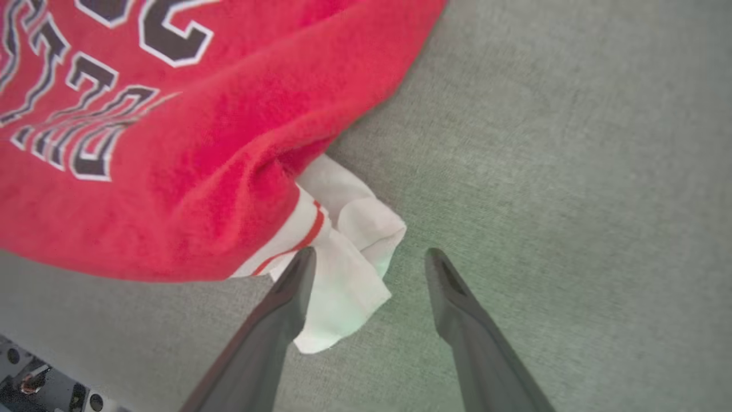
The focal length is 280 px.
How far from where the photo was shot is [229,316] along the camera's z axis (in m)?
0.151

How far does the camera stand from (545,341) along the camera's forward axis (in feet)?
0.442

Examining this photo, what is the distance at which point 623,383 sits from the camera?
135 millimetres

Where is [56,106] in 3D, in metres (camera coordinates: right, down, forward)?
(-0.168, -0.054, 0.144)

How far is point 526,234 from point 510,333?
0.049 m

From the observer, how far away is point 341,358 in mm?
148

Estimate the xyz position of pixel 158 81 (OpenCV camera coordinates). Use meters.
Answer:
(-0.106, -0.064, 0.141)

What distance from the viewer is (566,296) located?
13.4 cm

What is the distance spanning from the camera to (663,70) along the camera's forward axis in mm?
138

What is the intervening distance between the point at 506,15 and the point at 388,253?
0.132 meters

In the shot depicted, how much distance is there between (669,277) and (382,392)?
6.19 inches

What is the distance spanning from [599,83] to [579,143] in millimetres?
33

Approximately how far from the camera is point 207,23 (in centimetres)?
13.8

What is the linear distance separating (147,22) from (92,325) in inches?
6.86

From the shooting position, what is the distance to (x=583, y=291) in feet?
0.440

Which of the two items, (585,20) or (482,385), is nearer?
(482,385)

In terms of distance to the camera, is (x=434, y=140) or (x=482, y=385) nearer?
(x=482, y=385)

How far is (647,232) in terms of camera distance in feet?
0.444

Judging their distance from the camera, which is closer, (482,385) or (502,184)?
(482,385)

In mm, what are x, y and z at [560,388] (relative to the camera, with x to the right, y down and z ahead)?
(97, 90, 136)

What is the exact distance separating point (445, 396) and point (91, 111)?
23.0 centimetres
